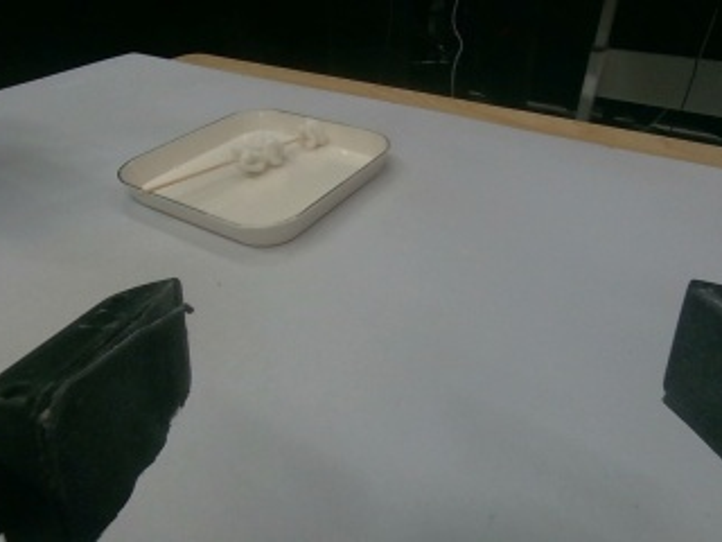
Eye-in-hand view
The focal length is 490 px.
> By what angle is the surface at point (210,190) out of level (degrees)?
0
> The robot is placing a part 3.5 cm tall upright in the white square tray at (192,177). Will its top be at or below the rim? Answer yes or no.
no
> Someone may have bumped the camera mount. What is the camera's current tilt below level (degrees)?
38
